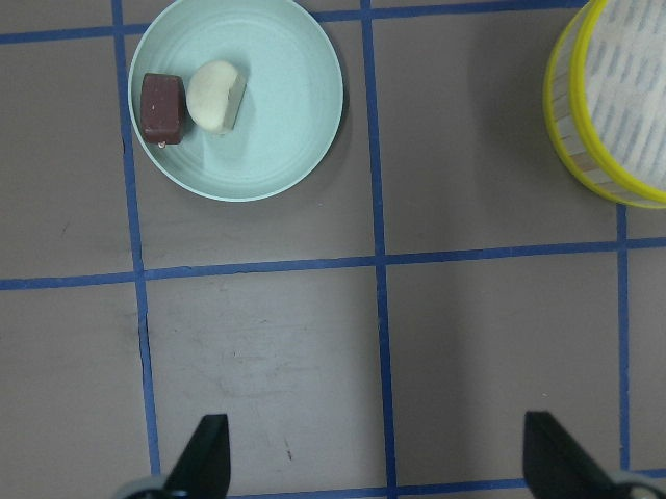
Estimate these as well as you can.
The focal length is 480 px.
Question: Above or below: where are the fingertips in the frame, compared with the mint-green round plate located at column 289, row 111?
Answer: below

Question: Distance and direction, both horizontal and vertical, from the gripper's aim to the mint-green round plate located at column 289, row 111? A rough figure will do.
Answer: 57 millimeters to the left, 160 millimeters up

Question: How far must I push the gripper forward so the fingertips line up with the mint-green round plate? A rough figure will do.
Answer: 325 millimeters

